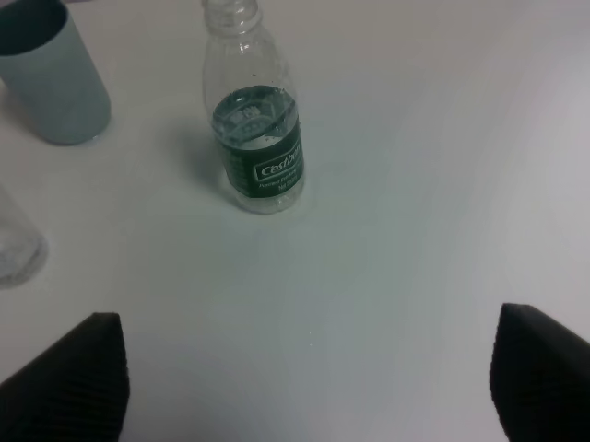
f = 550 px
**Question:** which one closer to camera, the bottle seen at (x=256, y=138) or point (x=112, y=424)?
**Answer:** point (x=112, y=424)

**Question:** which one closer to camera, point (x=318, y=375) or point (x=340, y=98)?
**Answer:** point (x=318, y=375)

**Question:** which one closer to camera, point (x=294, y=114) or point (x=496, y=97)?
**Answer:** point (x=294, y=114)

